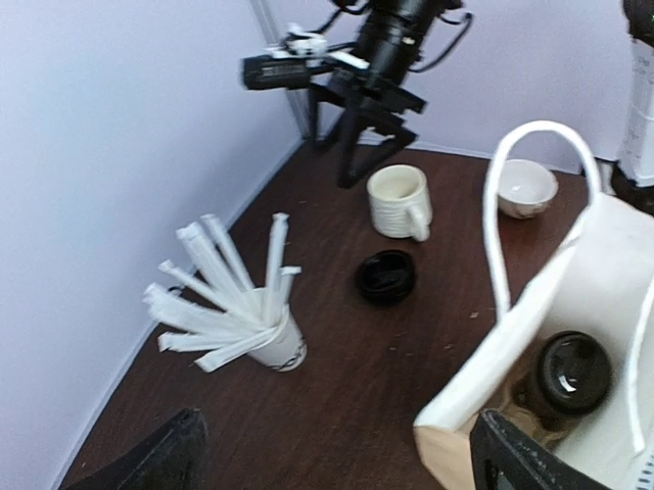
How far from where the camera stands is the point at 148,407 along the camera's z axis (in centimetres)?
48.3

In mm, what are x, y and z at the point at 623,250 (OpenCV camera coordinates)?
(227, -4, 206)

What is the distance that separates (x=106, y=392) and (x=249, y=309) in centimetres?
39.2

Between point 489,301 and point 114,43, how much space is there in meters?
0.731

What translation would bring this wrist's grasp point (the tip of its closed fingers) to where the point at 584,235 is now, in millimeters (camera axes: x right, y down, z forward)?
(194, -69, 129)

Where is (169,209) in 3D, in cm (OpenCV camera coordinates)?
(-32.5, -8.9, 61.2)

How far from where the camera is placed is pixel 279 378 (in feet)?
1.543

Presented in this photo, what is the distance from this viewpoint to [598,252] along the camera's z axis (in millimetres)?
224

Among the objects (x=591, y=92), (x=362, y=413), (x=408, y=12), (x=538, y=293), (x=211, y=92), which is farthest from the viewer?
(x=211, y=92)

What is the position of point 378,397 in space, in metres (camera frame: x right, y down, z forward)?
(0.055, 0.185, 0.418)

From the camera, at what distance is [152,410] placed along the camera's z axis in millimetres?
479

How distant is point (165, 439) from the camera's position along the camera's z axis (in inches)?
2.82

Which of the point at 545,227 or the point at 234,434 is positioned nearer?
the point at 234,434

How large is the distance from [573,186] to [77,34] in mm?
913

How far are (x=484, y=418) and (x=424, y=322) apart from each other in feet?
1.293

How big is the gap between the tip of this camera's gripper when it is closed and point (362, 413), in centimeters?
35.2

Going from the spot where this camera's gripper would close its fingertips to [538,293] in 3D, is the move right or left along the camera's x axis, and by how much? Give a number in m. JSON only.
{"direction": "right", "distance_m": 0.119}

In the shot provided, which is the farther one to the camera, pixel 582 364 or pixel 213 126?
pixel 213 126

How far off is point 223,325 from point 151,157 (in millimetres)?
375

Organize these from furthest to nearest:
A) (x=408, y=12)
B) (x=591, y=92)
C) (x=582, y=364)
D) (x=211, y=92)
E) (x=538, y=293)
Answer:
(x=211, y=92) → (x=591, y=92) → (x=582, y=364) → (x=408, y=12) → (x=538, y=293)

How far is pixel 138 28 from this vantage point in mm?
446

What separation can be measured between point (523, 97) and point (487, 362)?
2.053 feet

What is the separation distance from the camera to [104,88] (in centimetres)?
43.5

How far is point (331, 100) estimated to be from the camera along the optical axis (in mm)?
313

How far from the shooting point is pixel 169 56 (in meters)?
0.519

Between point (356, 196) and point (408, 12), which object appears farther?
point (356, 196)

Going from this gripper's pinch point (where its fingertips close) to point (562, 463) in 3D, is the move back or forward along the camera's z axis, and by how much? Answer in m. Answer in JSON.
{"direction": "back", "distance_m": 0.036}
